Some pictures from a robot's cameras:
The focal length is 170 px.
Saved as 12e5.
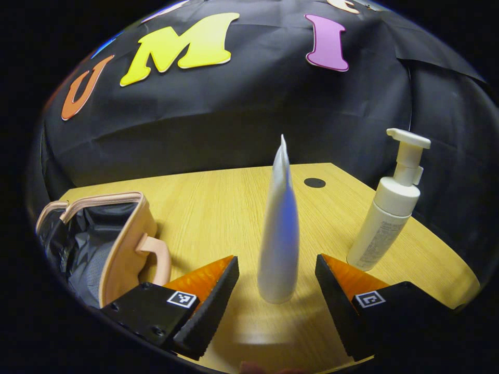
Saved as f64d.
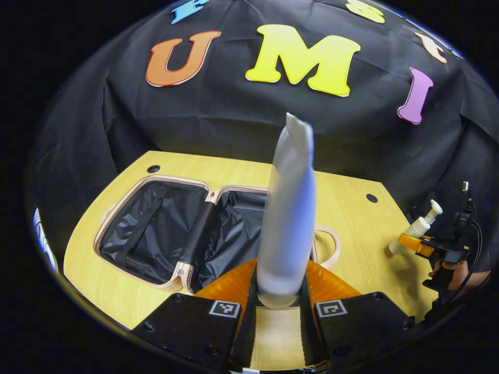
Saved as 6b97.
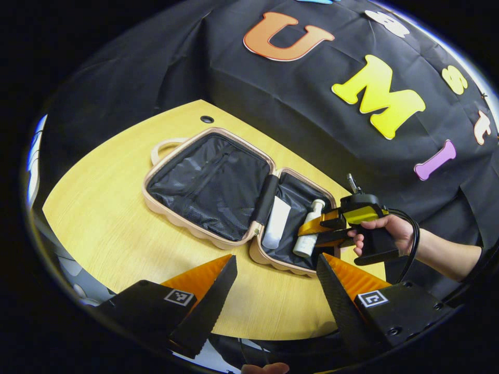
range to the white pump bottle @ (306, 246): 32.5 centimeters
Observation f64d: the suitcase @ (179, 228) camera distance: 30.3 centimeters
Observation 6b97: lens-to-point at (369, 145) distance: 50.5 centimeters
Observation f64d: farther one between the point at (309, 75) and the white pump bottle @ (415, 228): the point at (309, 75)
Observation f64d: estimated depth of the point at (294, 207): 7.4 centimeters
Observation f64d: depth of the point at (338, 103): 39.7 centimeters
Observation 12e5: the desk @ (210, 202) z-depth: 29.9 centimeters
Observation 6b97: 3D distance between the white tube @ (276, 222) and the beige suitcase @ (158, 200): 25.7 centimeters
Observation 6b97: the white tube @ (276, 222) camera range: 36.6 centimeters
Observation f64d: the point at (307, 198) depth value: 7.2 centimeters
